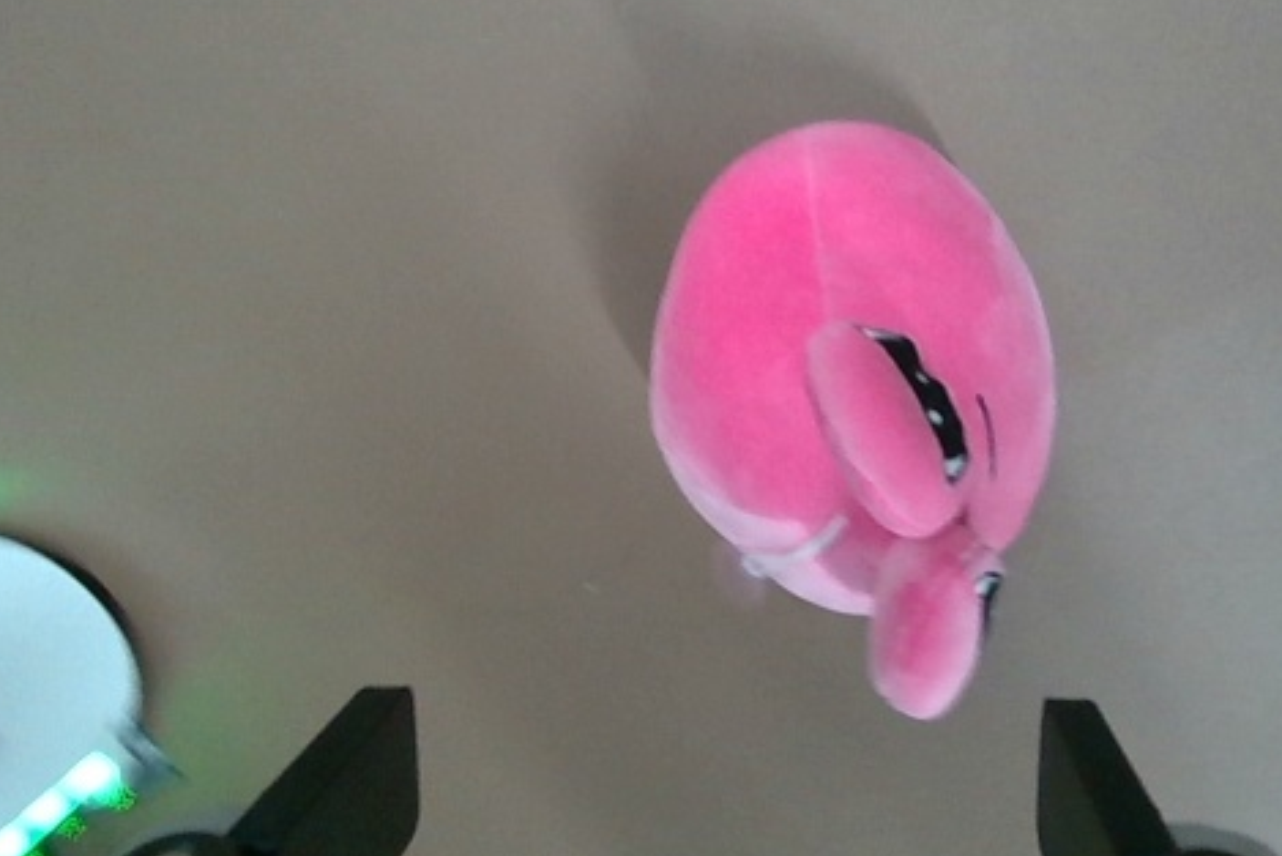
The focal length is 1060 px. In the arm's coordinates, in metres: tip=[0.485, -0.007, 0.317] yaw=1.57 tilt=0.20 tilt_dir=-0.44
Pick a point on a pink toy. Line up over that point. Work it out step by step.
Pink toy: pixel (856, 381)
Where the gripper would land: (806, 423)
Gap right in the picture: about 0.016 m
Gap up in the picture: about 0.023 m
Picture right, in the arm's axes = (cos(yaw), sin(yaw)) = (cos(1.57), sin(1.57)) = (0.001, 1.000)
Picture up, in the arm's axes = (-sin(yaw), cos(yaw)) = (-1.000, 0.001)
Move = gap right * picture right + gap up * picture up = 0.016 * (0.001, 1.000) + 0.023 * (-1.000, 0.001) = (-0.023, 0.016) m
Target = tip + move = (0.485, -0.007) + (-0.023, 0.016) = (0.462, 0.009) m
Length of the move = sqrt((-0.023)^2 + 0.016^2) = 0.028 m
Lined up before moving (within 0.02 m)? 0.028 >= 0.02, so no
